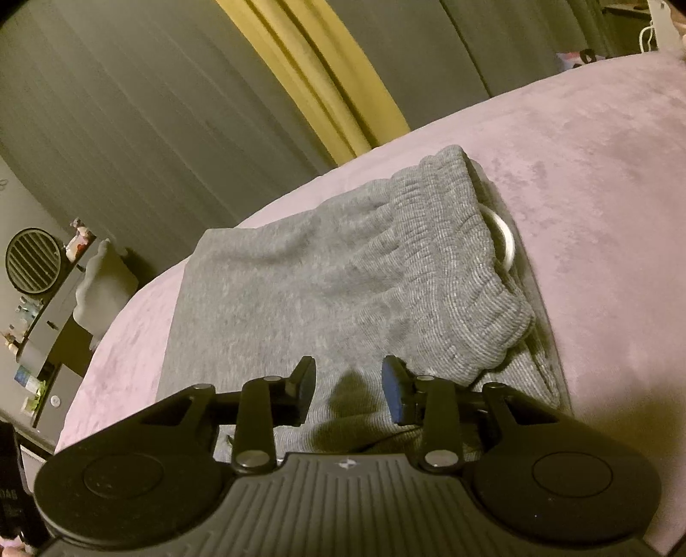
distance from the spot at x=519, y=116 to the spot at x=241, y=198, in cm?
Somewhere around 123.1 cm.
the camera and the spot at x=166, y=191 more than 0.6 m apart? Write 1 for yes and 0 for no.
1
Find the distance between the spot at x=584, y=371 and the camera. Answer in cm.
13.4 cm or so.
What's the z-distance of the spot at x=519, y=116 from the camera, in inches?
I'd say 12.3 in.
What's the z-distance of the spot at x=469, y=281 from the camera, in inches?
Roughly 5.0 in.
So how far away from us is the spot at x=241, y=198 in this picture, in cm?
About 130.9 cm.
